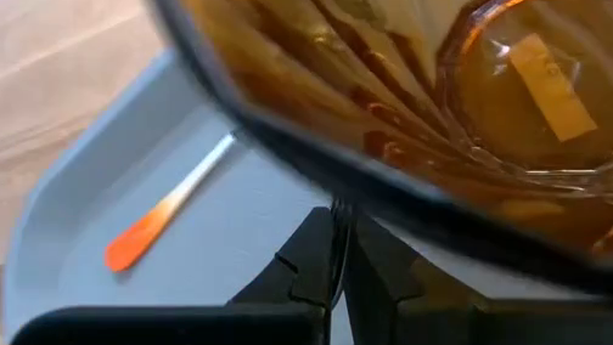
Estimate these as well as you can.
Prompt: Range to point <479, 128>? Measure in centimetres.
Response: 13.3 centimeters

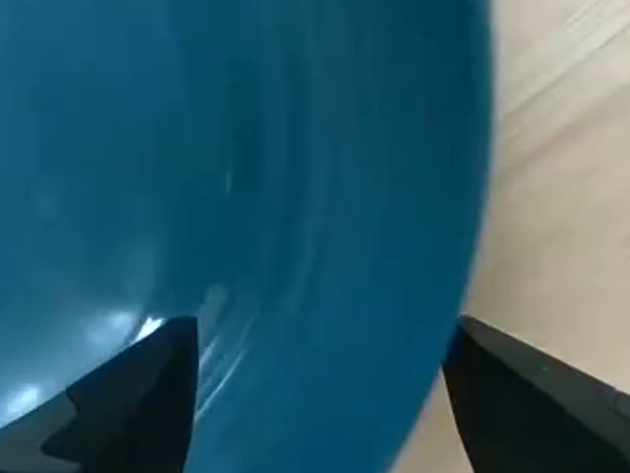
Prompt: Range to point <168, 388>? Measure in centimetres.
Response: 8.2 centimeters

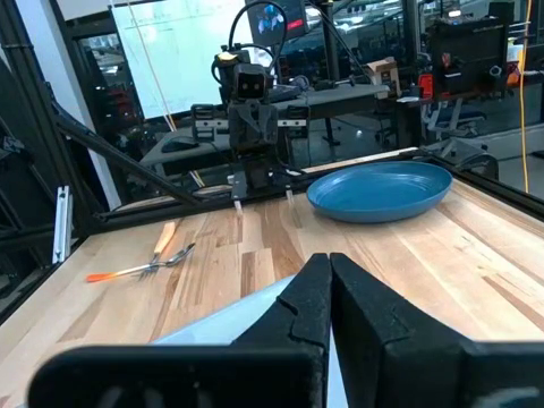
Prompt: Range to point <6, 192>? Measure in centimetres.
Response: 243.0 centimeters

